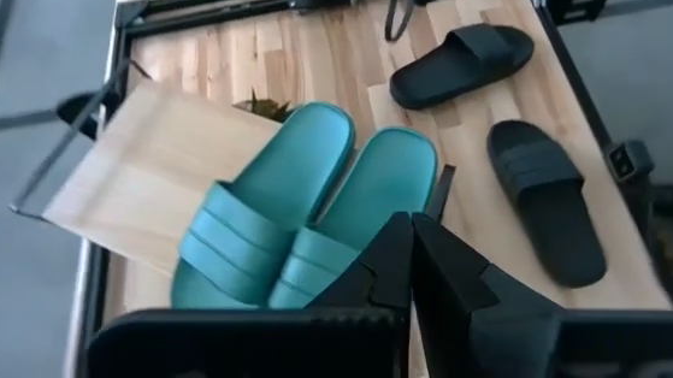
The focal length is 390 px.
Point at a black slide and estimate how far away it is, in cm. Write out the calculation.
Location: (537, 172)
Edge pixels: (511, 120), (593, 282)
Apparent size = √((593 - 511)² + (282 - 120)²) = 182 px
Real size ≈ 23.6 cm
Depth = focal length × real size / apparent size = 390 × 23.6 / 182 = 50.6 cm
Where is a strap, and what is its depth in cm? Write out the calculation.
Location: (478, 36)
Edge pixels: (459, 28), (508, 58)
Apparent size = √((508 - 459)² + (58 - 28)²) = 57 px
Real size ≈ 8.8 cm
Depth = focal length × real size / apparent size = 390 × 8.8 / 57 = 60.2 cm
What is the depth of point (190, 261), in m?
0.343
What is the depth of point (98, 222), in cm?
40.9
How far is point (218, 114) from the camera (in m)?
0.454
